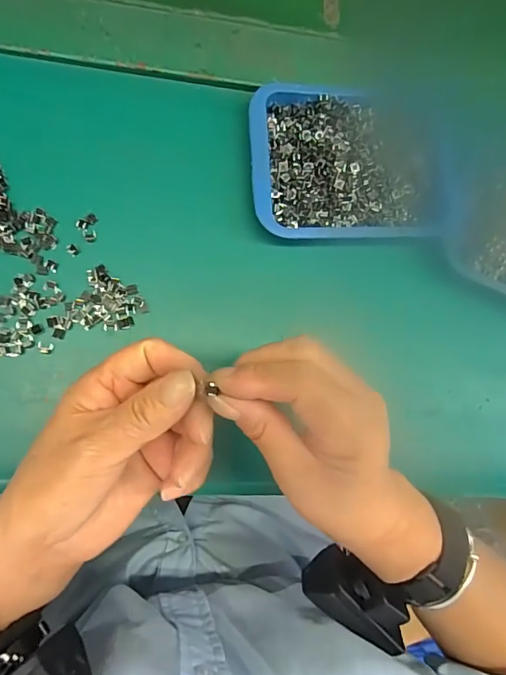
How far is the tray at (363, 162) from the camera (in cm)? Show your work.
Opposite edges: (251, 180), (453, 180)
True size ≈ 15.3 cm
Size in pixels = 453 - 251 = 202 px
Focal length ≈ 440 px
Distance from the camera = focal length × true size / size in pixels = 440 × 15.3 / 202 = 33.3 cm
